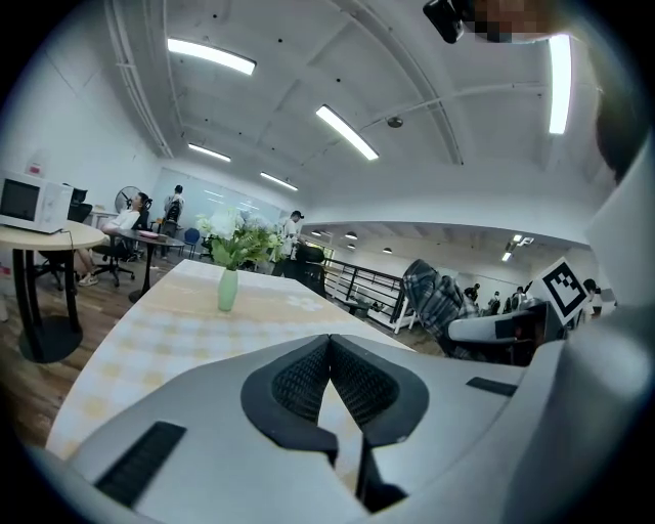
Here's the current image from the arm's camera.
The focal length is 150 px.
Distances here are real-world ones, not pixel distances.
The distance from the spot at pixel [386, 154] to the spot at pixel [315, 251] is 3.40 m.
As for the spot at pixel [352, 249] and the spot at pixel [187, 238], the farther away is the spot at pixel [352, 249].
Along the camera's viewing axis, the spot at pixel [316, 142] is 3.69 m out.
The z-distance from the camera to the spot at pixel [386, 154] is 3.19 m.
